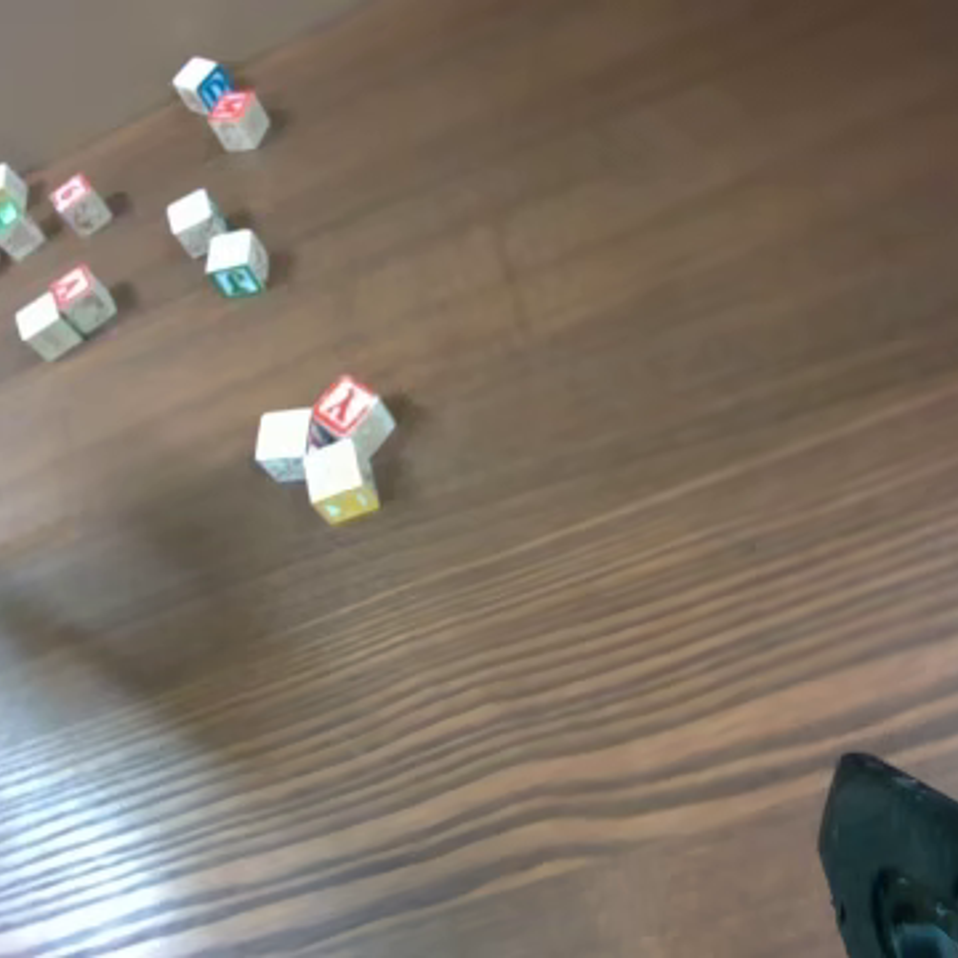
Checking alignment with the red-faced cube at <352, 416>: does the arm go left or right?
Left, no doubt.
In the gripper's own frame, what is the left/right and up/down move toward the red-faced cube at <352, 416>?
Shift 32 mm to the left and 93 mm down.
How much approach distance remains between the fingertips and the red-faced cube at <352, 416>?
Around 365 mm to go.
